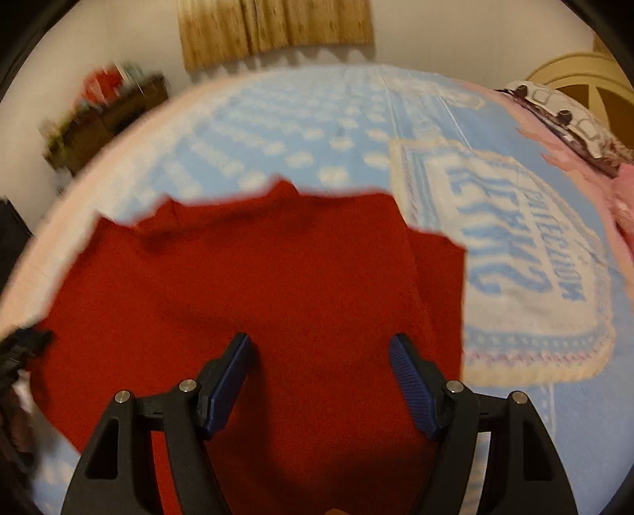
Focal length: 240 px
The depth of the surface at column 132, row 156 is 37.9 centimetres.
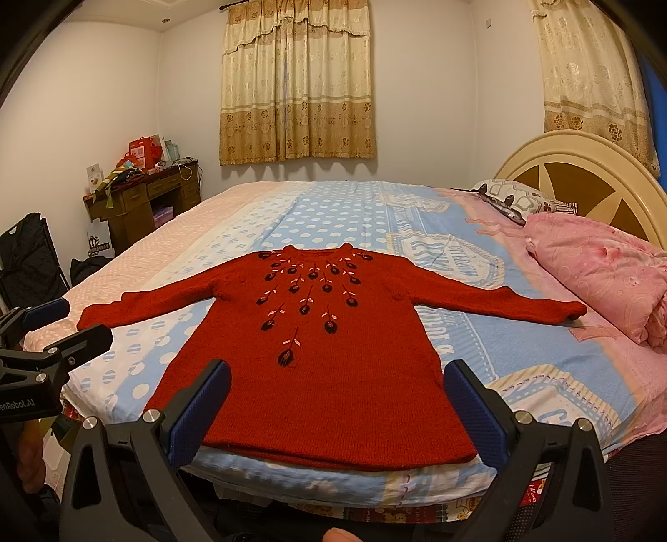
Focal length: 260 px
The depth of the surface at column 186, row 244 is 71.4 centimetres.
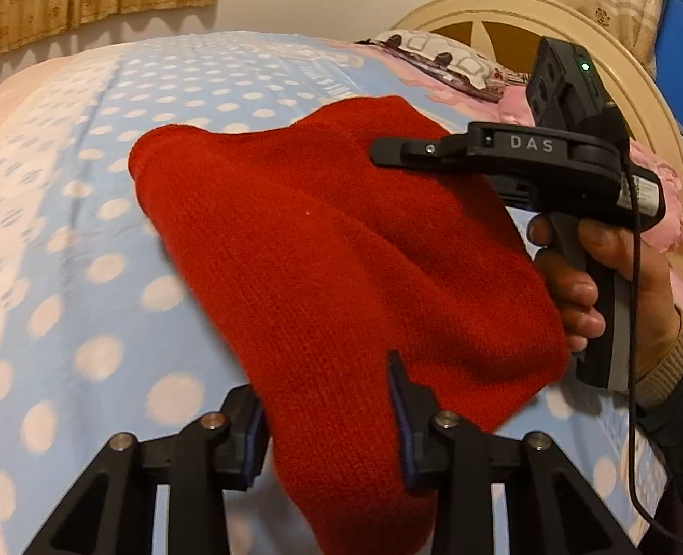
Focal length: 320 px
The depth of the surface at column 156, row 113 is 33.6 centimetres.
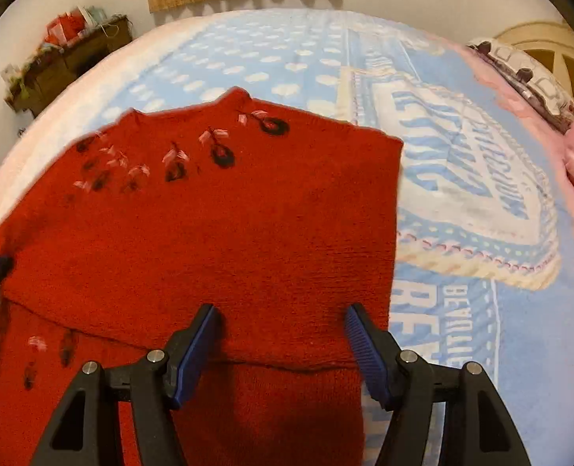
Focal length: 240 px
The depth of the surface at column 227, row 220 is 14.6 centimetres.
